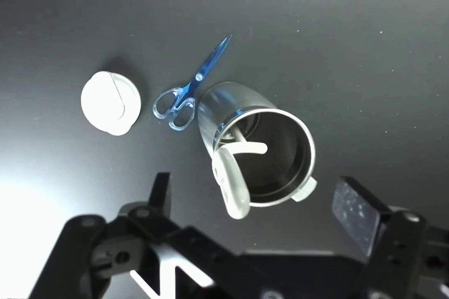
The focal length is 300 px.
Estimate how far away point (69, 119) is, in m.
0.470
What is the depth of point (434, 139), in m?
0.494
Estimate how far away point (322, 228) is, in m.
0.537
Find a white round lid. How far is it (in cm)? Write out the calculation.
Position in the image: (110, 104)
Edges: (84, 85), (136, 119)
Apparent size = sqrt((136 - 84)^2 + (119 - 85)^2) = 62 px
Physical size ≈ 8.9 cm
Depth = focal length * physical size / apparent size = 300 * 8.9 / 62 = 43.1 cm
